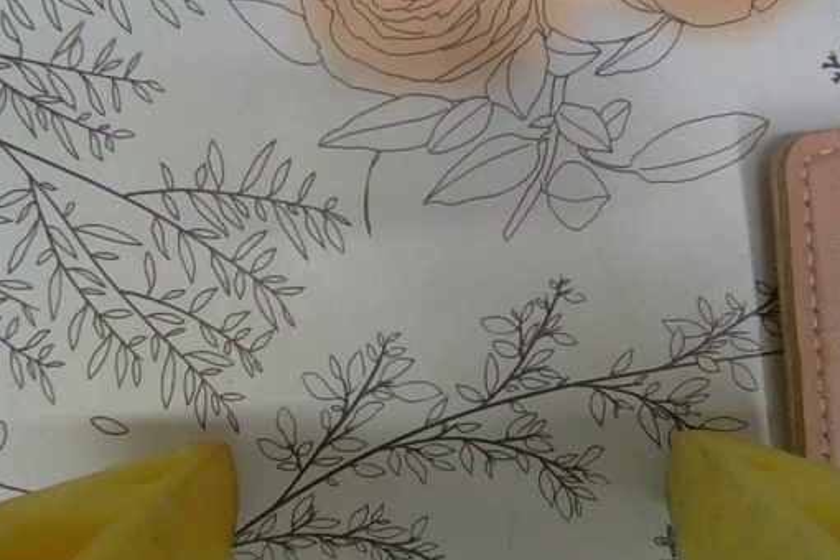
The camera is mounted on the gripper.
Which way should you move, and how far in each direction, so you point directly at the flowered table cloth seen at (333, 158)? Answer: Move the gripper 1.7 centimetres to the left and 4.1 centimetres up.
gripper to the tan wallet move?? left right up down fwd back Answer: Move 5.4 centimetres to the right, 3.9 centimetres up and 1.4 centimetres forward.
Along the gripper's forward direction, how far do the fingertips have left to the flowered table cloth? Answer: 2.0 centimetres from the fingertips.
